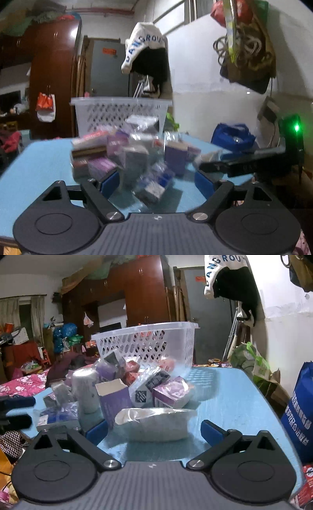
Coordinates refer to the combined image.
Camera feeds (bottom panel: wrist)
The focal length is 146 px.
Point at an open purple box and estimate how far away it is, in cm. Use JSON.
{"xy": [115, 400], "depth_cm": 17.4}
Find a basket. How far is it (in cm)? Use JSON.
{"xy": [148, 341], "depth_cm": 30.5}
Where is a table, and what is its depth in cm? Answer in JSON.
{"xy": [235, 396], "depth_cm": 23.1}
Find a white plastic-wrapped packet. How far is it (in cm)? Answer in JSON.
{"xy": [156, 425], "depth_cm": 14.2}
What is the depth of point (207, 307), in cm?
218.7
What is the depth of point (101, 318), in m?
3.10
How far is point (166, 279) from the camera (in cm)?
205.5
